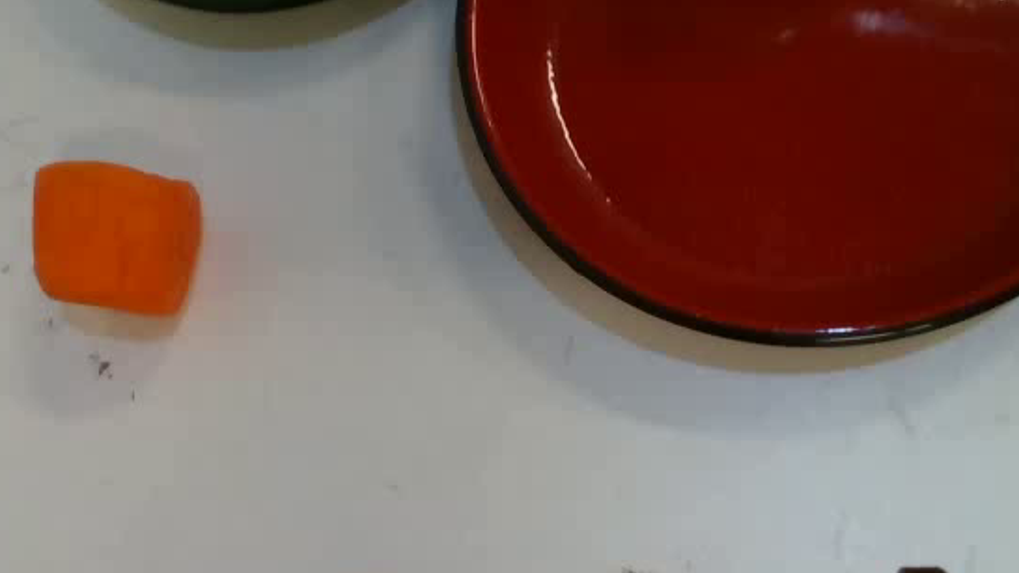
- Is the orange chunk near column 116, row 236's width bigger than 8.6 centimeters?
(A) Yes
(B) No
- B
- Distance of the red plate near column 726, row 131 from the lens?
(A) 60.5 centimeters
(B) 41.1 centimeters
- B
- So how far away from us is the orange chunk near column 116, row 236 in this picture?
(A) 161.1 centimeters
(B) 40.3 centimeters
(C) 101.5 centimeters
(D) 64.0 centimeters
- B
